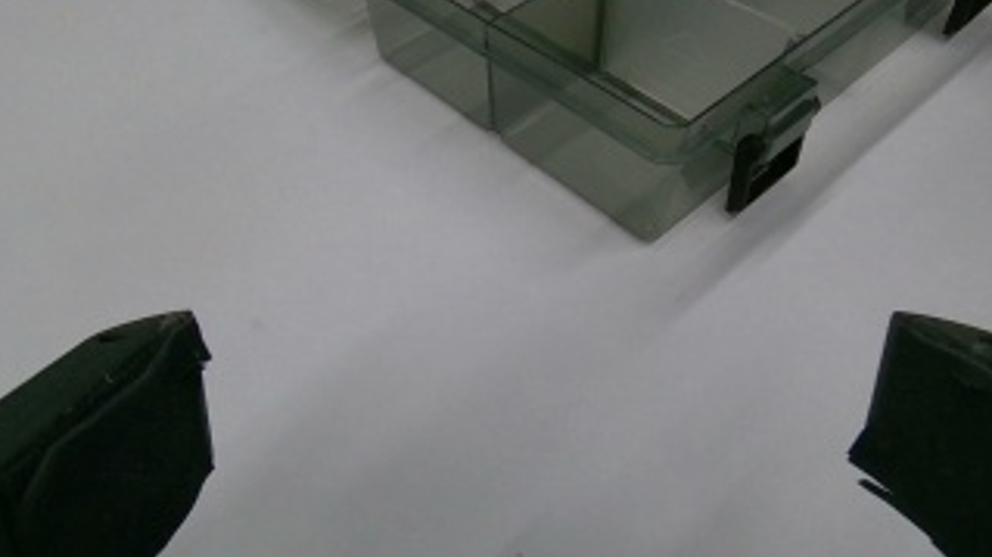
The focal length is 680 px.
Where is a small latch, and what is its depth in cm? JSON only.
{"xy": [778, 116], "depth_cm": 16.6}
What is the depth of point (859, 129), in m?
0.208
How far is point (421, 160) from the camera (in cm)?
21.1
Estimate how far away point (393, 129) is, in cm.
22.0
